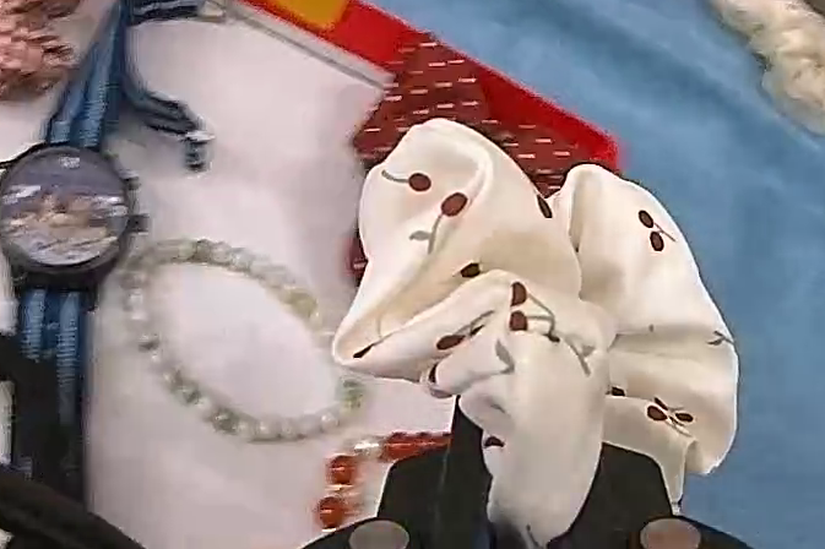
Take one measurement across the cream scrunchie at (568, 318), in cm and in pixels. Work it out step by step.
Real size ≈ 6.0 cm
Opposite edges: (384, 160), (682, 481)
Size in the image = √((682 - 384)² + (481 - 160)²) = 438 px
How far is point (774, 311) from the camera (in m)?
0.33
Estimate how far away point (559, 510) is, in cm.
7.9
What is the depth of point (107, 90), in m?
0.18
